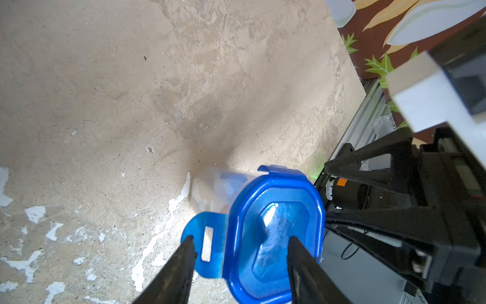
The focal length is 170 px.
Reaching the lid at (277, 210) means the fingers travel 2.4 cm to the right, 0.3 cm up and 2.2 cm forward.
